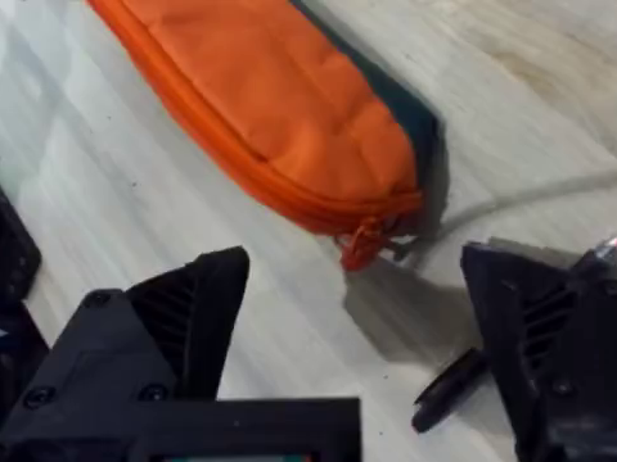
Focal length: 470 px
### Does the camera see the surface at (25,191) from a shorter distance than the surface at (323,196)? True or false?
False.

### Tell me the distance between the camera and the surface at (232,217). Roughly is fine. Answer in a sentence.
The depth is 318 mm.

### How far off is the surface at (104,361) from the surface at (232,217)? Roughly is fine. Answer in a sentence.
That's roughly 197 mm.

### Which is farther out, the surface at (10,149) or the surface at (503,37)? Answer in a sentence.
The surface at (10,149), it's more distant.

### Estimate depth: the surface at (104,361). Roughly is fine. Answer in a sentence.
Its depth is about 125 mm.

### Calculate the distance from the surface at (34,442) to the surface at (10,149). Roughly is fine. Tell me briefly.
roughly 465 mm

